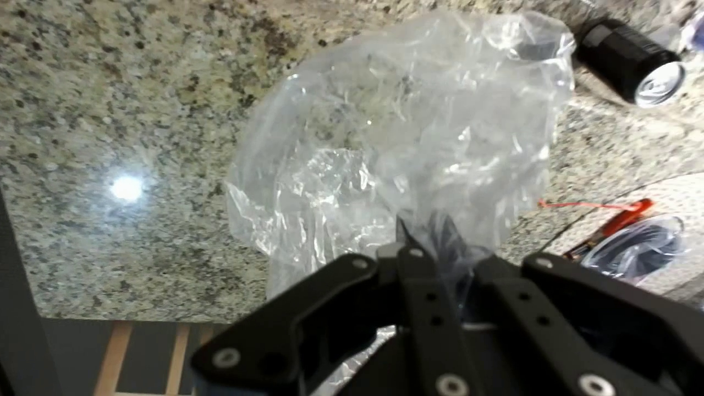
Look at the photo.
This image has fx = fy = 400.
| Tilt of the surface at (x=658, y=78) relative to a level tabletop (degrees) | 8 |
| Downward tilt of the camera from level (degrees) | 46 |
